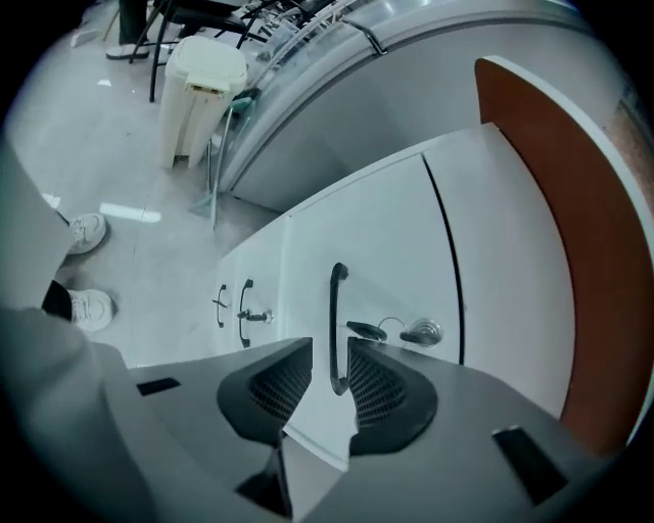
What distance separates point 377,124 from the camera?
30.2cm

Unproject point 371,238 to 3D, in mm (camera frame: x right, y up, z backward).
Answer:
(40, 21, -136)

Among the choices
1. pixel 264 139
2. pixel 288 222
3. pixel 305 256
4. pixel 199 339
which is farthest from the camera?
pixel 199 339

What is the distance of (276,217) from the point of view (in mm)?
756

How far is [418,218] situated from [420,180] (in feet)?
0.12

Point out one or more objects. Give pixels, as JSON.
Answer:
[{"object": "dark bar handle", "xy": [334, 305]}, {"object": "key", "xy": [409, 332]}]

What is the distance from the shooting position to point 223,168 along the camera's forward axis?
0.46 metres

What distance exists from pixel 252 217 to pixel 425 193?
726 mm

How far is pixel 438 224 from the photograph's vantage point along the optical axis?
0.314ft

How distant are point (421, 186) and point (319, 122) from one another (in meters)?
0.35

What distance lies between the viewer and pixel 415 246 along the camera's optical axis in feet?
0.35

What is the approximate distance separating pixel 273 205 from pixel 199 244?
36.9cm

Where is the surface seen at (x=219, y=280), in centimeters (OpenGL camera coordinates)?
(-41.9, -7.2, -52.5)

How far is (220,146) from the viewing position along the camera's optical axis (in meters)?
0.48

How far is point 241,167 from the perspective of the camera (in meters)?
0.41

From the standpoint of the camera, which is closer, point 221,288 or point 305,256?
point 305,256

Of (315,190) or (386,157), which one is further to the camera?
(315,190)

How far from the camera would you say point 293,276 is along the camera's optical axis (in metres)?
0.21
